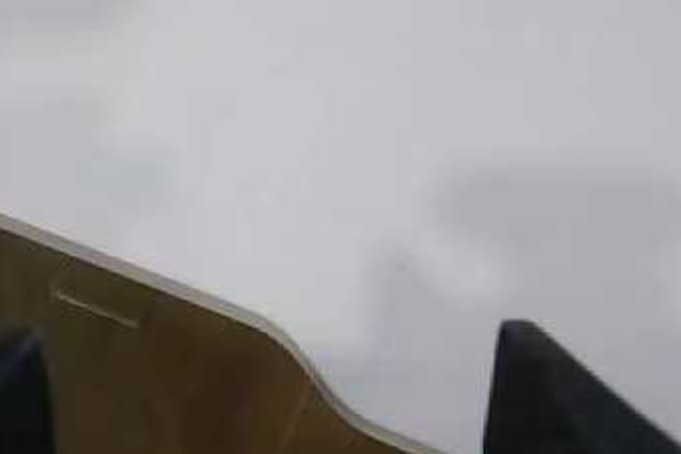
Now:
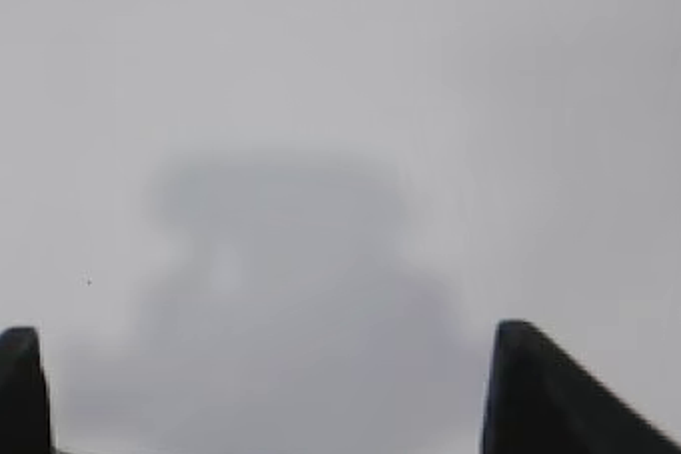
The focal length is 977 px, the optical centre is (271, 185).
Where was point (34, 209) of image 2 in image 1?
[368, 182]
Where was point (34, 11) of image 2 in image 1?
[416, 5]
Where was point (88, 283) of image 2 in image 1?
[396, 261]
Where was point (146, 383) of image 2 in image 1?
[422, 365]
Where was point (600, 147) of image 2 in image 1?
out of view
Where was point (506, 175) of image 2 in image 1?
out of view
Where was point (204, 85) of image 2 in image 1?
[551, 114]
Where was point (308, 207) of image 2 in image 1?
[618, 258]
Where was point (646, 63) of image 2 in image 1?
out of view
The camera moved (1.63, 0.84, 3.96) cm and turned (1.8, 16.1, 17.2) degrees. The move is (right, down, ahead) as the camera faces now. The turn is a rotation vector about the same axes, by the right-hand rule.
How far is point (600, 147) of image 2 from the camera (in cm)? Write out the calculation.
Same point in image 1: out of view, so can't triangulate
Depth by eye ≈ 42.4 cm
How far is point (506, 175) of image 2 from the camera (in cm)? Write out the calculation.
Same point in image 1: out of view, so can't triangulate
Depth by eye ≈ 41.4 cm
